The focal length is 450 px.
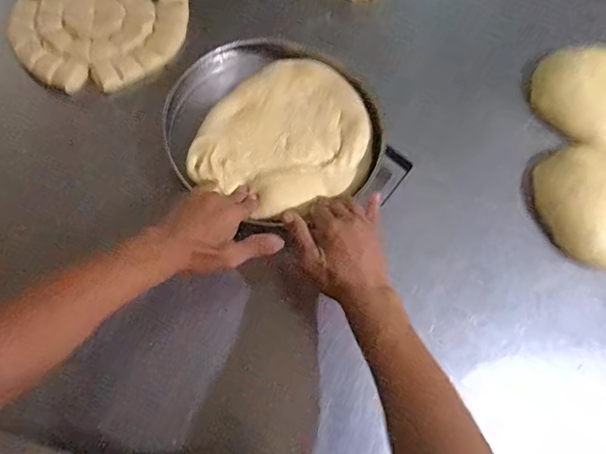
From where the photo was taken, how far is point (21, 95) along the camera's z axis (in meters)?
0.669

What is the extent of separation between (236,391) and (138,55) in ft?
1.776

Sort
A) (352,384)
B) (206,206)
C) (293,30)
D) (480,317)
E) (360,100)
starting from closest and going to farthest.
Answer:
1. (206,206)
2. (352,384)
3. (480,317)
4. (360,100)
5. (293,30)

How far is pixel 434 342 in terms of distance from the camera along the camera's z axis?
614 mm

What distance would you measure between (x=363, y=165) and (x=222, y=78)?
27.2 centimetres

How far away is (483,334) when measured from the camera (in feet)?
2.056

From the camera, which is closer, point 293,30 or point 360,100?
point 360,100

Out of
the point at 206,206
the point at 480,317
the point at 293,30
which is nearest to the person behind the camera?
the point at 206,206

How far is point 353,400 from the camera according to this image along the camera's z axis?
573 mm

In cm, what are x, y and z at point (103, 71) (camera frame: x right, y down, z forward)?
(-32.5, -25.3, 68.1)

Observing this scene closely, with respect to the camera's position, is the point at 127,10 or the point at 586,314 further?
the point at 127,10

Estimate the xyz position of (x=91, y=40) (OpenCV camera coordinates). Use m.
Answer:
(-0.357, -0.316, 0.701)

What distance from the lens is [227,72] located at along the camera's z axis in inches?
28.20

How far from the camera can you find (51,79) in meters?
0.667

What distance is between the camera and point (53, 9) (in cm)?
70.5

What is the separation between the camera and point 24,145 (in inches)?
26.38

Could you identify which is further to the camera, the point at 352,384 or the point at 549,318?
the point at 549,318

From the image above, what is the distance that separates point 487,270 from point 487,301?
1.78 inches

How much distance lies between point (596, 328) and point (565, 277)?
7.2 centimetres

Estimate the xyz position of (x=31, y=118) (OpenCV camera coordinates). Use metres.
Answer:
(-0.447, -0.179, 0.674)

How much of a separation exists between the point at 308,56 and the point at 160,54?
0.800ft

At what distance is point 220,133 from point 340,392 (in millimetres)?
386

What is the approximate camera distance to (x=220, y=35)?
783 mm
